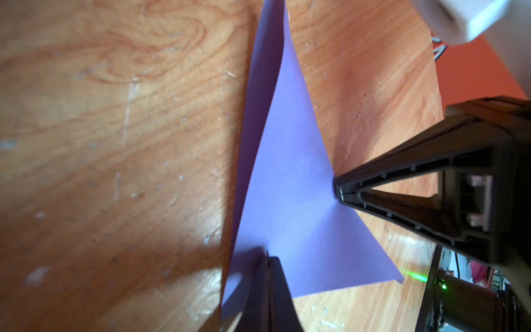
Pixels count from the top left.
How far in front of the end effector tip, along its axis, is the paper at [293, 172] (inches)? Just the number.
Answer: 1.3
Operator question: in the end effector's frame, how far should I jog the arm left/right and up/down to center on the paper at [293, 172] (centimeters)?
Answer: 1.5 to the right, 3.4 up
